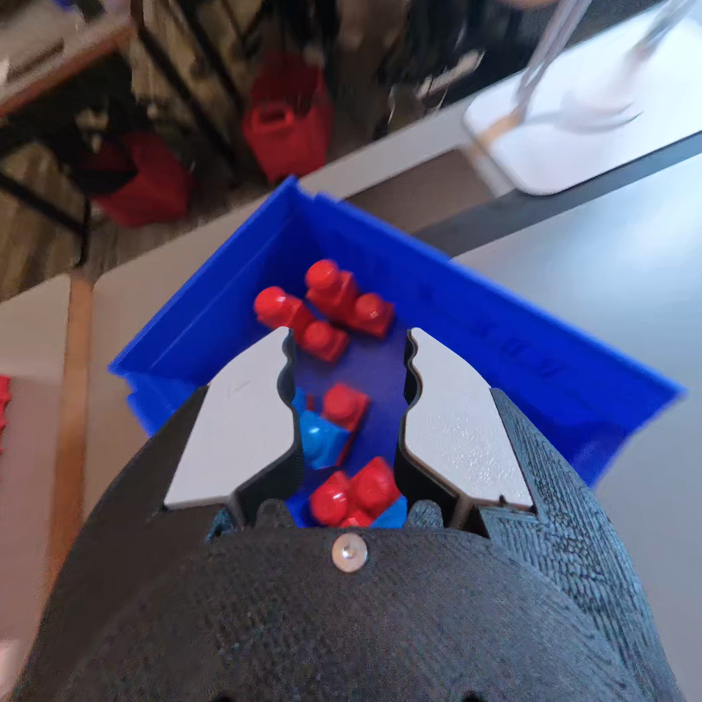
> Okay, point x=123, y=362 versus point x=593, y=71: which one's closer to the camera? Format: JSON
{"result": "point x=123, y=362"}
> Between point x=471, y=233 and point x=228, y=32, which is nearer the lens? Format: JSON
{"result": "point x=471, y=233"}
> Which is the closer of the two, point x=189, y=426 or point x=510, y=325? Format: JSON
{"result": "point x=189, y=426"}
